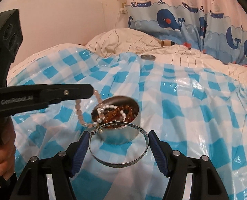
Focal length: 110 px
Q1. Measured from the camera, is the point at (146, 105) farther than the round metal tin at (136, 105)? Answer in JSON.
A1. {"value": true}

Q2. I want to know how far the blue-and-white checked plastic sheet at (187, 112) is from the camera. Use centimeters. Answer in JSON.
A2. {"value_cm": 22.4}

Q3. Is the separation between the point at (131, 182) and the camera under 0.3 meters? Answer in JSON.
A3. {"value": true}

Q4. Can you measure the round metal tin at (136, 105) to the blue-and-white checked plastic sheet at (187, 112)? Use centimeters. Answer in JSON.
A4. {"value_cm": 13.2}

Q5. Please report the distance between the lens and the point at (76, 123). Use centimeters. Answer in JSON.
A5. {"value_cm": 24.3}

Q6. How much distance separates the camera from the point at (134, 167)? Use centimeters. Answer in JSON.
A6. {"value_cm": 14.5}

